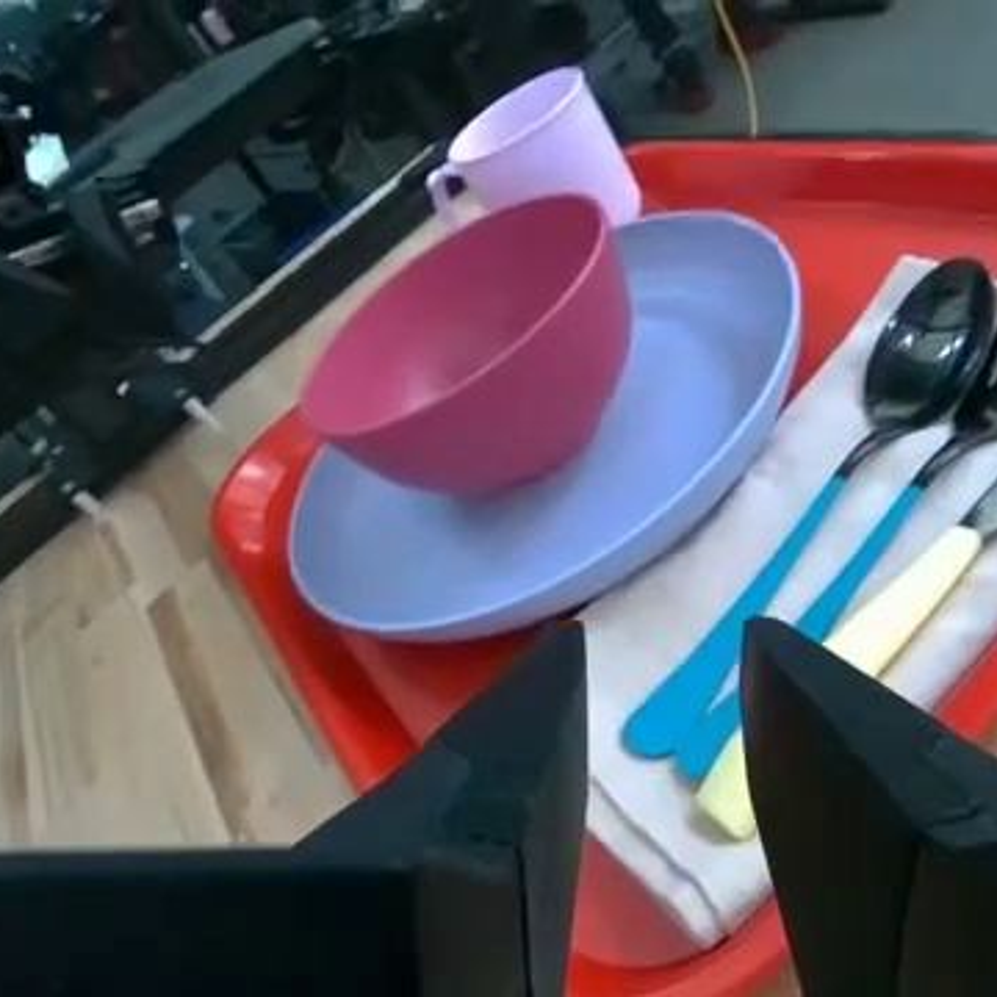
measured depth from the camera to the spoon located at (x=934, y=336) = 30.3 cm.
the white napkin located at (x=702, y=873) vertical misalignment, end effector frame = Down: 10.7 cm.
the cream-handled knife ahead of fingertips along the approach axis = 12.8 cm.
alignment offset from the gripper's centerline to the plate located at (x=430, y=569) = Left: 6.9 cm / down: 10.6 cm.
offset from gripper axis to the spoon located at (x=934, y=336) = Right: 11.4 cm / up: 0.2 cm.
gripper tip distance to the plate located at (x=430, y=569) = 28.3 cm.
